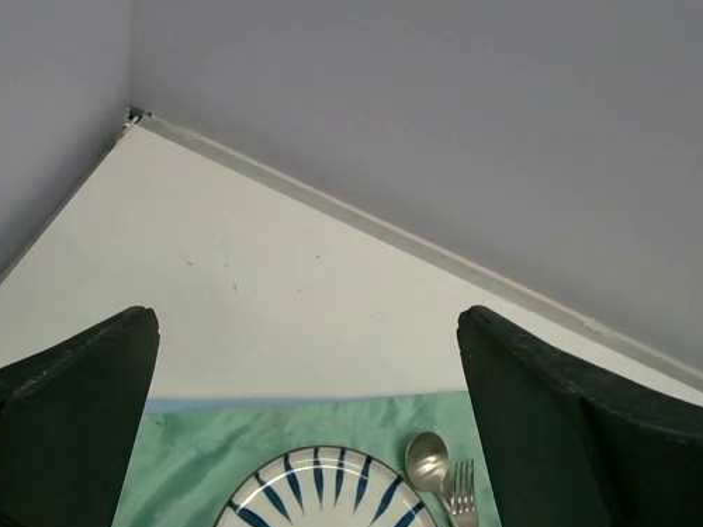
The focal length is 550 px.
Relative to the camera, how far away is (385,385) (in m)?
0.54

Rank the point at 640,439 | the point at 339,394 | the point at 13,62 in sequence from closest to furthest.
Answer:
1. the point at 640,439
2. the point at 13,62
3. the point at 339,394

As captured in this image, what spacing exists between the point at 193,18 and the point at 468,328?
492mm

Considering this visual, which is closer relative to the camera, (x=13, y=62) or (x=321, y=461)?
(x=13, y=62)

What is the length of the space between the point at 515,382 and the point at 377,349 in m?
0.45

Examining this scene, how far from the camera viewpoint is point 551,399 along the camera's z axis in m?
0.09

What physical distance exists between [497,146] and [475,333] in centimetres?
44.4

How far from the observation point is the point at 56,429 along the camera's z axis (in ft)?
0.31

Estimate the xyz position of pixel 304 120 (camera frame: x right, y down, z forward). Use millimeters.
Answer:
(-51, -153, 582)

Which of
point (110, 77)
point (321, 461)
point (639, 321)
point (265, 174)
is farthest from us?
point (639, 321)

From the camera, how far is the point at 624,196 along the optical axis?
553 millimetres

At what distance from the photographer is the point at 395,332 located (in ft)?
1.90

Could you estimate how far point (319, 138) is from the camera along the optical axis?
0.59 meters

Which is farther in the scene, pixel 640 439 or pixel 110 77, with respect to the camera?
pixel 110 77

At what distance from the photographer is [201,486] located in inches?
16.89

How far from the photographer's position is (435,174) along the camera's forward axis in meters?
0.59

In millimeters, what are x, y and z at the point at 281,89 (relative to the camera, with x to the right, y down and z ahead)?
(-72, -179, 559)

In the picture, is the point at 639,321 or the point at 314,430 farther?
the point at 639,321

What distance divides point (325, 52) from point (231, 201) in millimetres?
187

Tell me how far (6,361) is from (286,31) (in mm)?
377

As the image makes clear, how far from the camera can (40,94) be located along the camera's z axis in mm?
445

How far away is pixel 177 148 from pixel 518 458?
0.57m

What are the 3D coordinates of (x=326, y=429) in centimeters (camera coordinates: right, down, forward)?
(-2.2, 14.8, 49.2)
